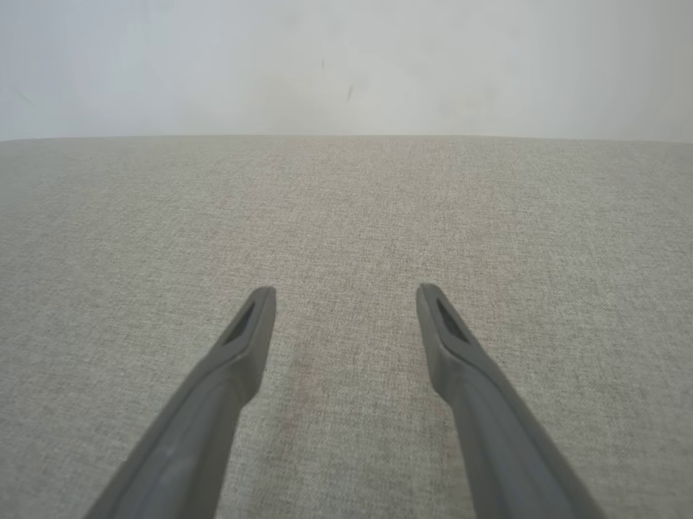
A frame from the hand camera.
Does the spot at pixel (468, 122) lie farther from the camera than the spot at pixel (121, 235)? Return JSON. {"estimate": true}
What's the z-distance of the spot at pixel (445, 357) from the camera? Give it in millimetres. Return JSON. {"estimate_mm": 83}
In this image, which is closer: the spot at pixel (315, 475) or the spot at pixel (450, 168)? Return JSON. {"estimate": "spot at pixel (315, 475)"}
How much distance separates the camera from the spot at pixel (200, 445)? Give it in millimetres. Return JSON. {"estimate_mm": 65}
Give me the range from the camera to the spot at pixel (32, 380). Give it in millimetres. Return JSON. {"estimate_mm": 147}
